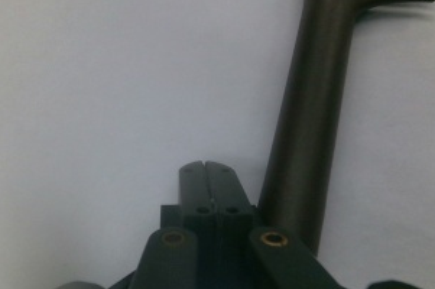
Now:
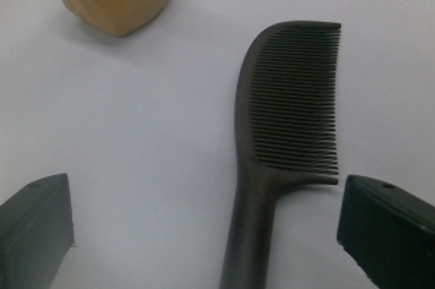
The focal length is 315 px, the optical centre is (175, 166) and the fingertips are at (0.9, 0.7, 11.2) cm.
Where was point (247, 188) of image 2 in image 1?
[321, 6]
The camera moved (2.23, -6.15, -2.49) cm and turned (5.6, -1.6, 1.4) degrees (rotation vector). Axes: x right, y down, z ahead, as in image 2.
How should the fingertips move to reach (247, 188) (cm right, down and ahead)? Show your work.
Match in image 1: (321, 6)
Lens distortion: small
Without the rotation = (321, 6) rotated by (-5.6, 1.6, -1.4) degrees = (322, 38)
Parallax in y = 38 - 188 = -150 px
Pixels from centre = 38 - 166 = -128 px
Depth = (focal length · move down - pixels from centre · move ahead) / parallax = (315 · (-6.15) - (-128) · (-2.49)) / (-150) = (-1937.25 - 318.72) / (-150) = -2255.97 / (-150) = 15.0 cm
Right of the camera = (x - centre x) · depth / focal length = (247 - 175) · 15.0 / 315 = 3.4 cm
Down from the camera = (y - centre y) · depth / focal length = (188 - 166) · 15.0 / 315 = 1.0 cm
From the fingertips = (right, down, depth) - fingertips = (3.4, 1.0, 15.0) - (0.9, 0.7, 11.2) = (2.5, 0.3, 3.8) cm
Between the fingers? no
